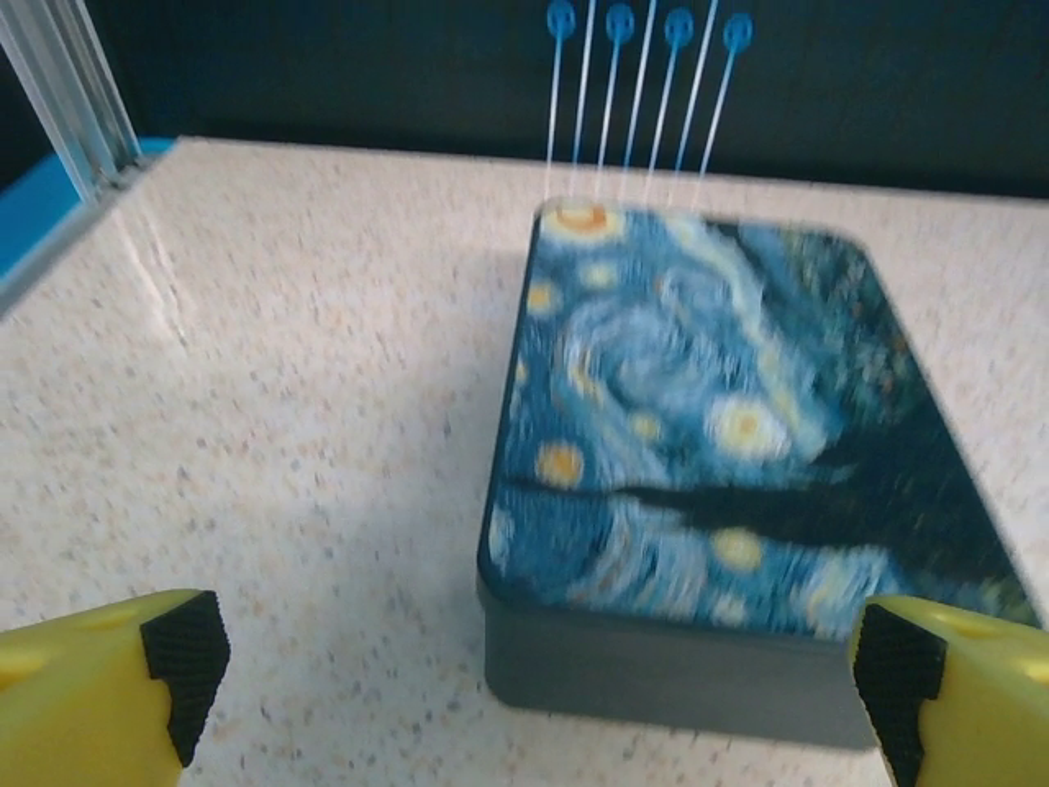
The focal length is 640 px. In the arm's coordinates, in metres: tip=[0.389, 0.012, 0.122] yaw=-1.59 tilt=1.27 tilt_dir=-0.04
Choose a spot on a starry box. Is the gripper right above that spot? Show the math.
Starry box: pixel (726, 466)
Where the gripper would land: below the picture
Gap right in the picture ≈ 0.054 m
Gap up in the picture ≈ 0.067 m
Picture right, in the arm's axes = (cos(yaw), sin(yaw)) = (cos(-1.59), sin(-1.59)) = (-0.019, -1.000)
Picture up, in the arm's axes = (-sin(yaw), cos(yaw)) = (1.000, -0.019)
Move = gap right * picture right + gap up * picture up = 0.054 * (-0.019, -1.000) + 0.067 * (1.000, -0.019) = (0.066, -0.055) m
Target = tip + move = (0.389, 0.012) + (0.066, -0.055) = (0.455, -0.043) m
Length of the move = sqrt(0.066^2 + (-0.055)^2) = 0.086 m
Lined up (within 0.02 m)? 0.086 >= 0.02, so no
